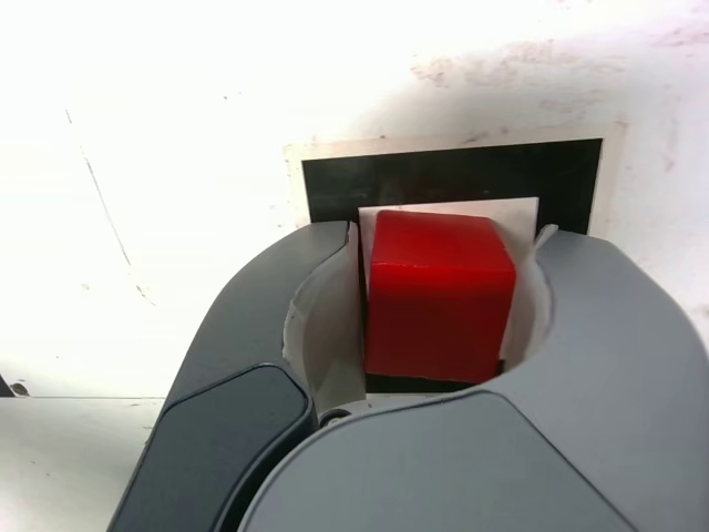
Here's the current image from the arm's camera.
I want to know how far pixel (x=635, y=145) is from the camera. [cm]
About 13.6cm from the camera.

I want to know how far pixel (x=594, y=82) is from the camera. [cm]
About 12.8cm from the camera.

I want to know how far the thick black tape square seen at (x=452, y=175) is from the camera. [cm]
About 14.6cm from the camera.

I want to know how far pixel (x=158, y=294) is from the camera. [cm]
About 18.1cm from the camera.

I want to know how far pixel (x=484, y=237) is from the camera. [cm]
About 13.6cm from the camera.

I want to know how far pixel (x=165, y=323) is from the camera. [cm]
About 18.8cm from the camera.

